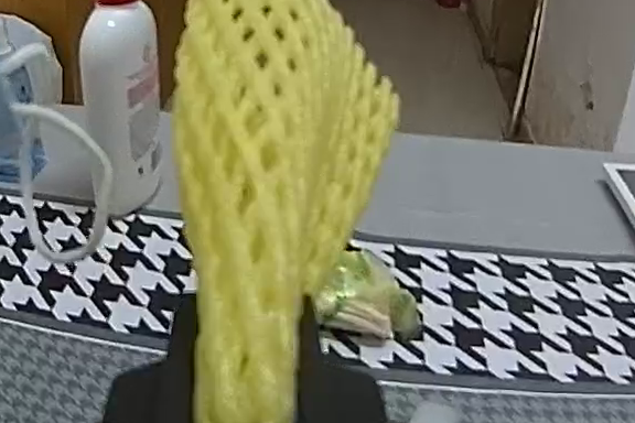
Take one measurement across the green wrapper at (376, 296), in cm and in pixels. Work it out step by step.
Actual size ≈ 4.1 cm
Opposite edges: (353, 336), (391, 273)
Size in the image = √((391 − 353)² + (336 − 273)²) = 74 px
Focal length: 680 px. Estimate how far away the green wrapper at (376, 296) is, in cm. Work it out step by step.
Depth = focal length × actual size / size in the image = 680 × 4.1 / 74 = 37.7 cm
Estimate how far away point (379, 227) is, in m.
0.463
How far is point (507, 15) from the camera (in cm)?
268.6
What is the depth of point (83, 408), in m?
0.317
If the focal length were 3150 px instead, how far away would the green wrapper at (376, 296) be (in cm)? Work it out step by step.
Depth = focal length × actual size / size in the image = 3150 × 4.1 / 74 = 174.5 cm
